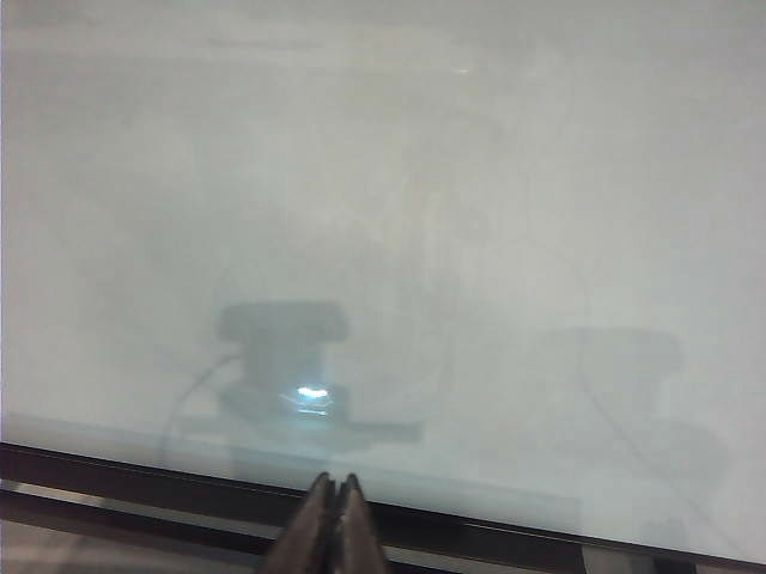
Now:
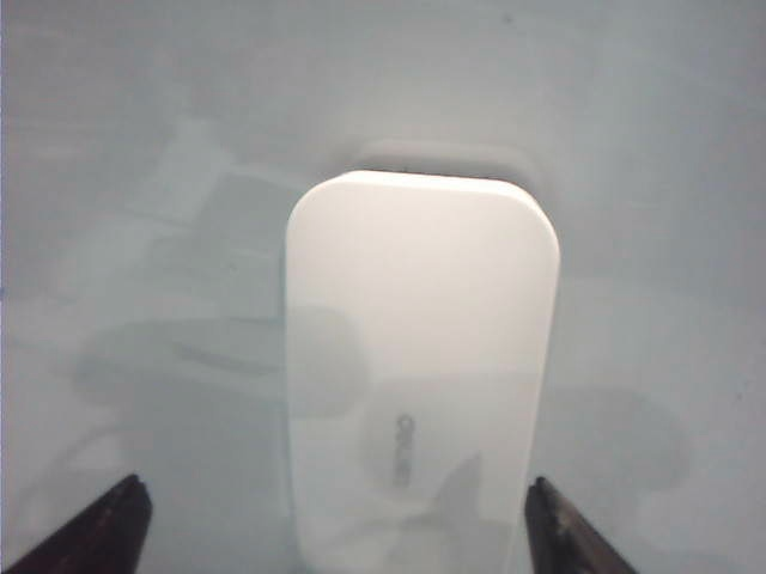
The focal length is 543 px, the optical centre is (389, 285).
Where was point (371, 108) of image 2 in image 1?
out of view
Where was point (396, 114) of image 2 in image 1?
out of view
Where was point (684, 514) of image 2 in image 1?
out of view
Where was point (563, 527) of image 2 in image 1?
on the gripper
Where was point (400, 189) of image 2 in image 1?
out of view
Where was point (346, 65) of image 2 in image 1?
out of view
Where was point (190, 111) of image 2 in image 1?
out of view
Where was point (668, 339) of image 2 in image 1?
out of view
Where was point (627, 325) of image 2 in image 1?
out of view
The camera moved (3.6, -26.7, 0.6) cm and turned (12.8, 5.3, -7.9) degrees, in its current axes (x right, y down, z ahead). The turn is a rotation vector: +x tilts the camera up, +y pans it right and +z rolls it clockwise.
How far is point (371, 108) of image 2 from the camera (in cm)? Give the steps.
Match in image 1: out of view, so can't triangulate
Depth ≈ 13.1 cm
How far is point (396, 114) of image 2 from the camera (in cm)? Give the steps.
Match in image 1: out of view, so can't triangulate
Depth ≈ 13.0 cm
